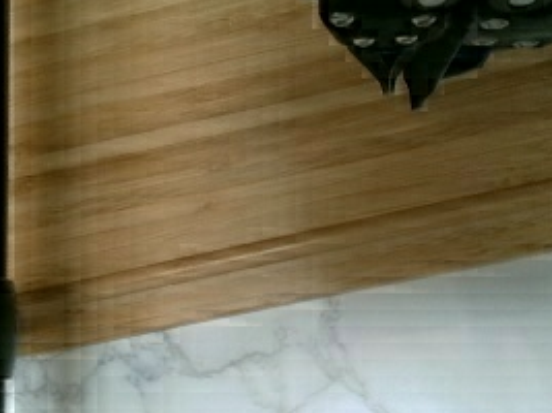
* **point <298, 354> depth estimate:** 9.9 in.
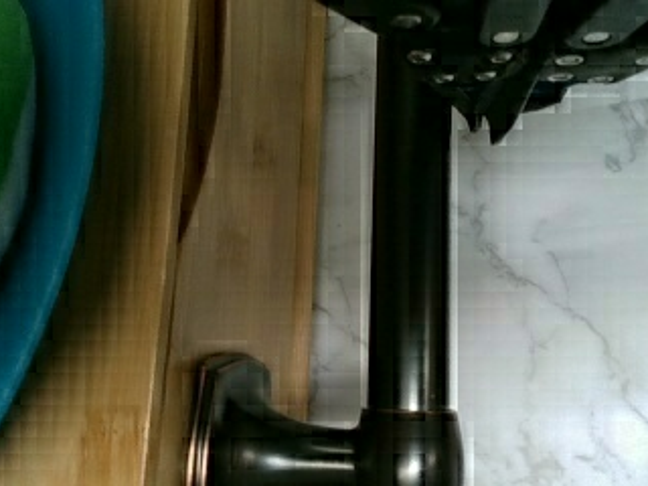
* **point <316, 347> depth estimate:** 9.7 in.
